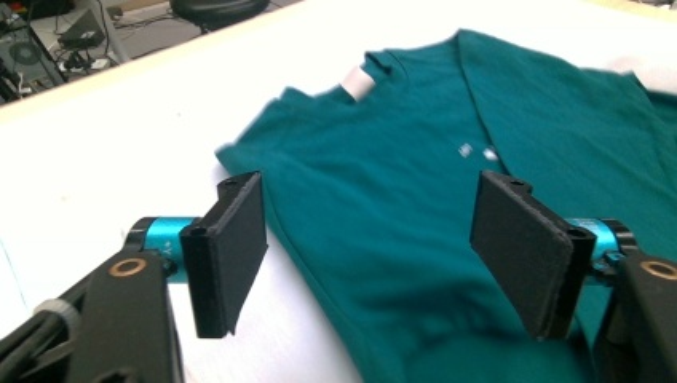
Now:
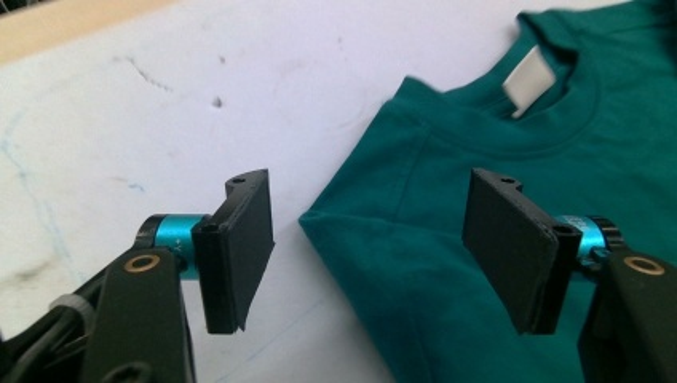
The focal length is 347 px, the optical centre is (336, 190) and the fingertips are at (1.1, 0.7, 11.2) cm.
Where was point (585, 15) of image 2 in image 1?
[411, 51]
